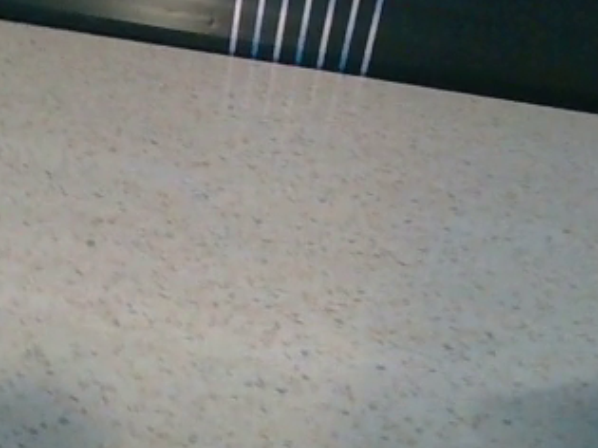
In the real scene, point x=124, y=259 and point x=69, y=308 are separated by 0.044 m, point to point.
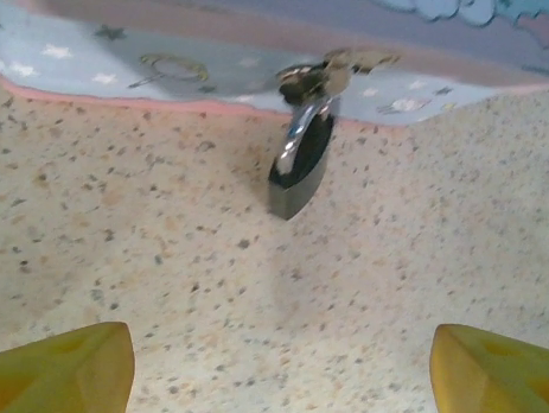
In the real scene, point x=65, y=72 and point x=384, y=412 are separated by 0.167 m, point to point.
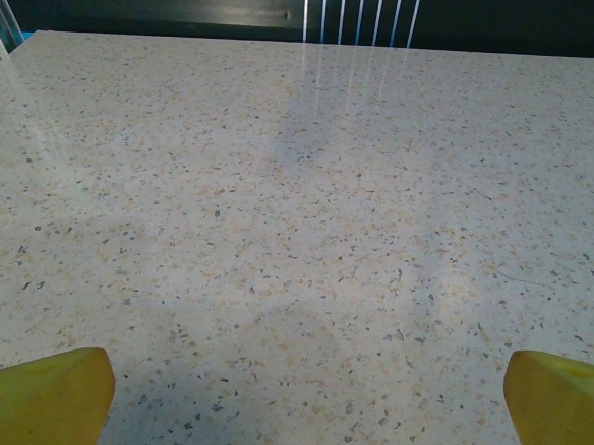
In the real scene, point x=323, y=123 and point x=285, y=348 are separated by 0.184 m, point to point.
